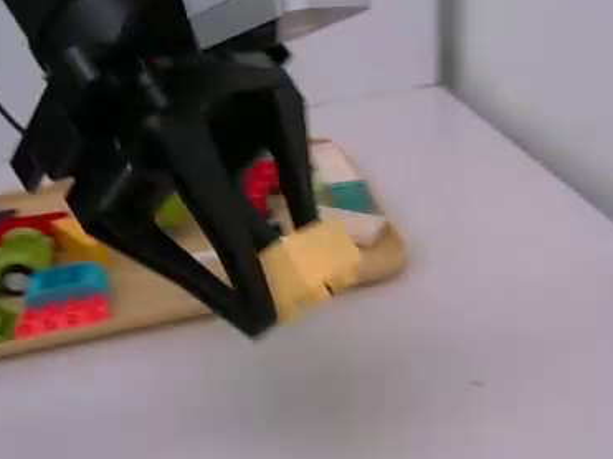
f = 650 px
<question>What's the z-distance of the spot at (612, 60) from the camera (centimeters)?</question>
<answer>Depth: 53.4cm.</answer>
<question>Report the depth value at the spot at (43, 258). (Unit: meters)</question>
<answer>Approximately 0.518m.</answer>
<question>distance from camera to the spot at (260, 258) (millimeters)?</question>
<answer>Maybe 221mm.</answer>
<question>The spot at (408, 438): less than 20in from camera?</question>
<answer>yep</answer>
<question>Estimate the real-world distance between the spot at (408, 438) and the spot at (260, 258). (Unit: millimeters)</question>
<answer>Just about 184mm.</answer>
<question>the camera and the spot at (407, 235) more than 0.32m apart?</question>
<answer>yep</answer>
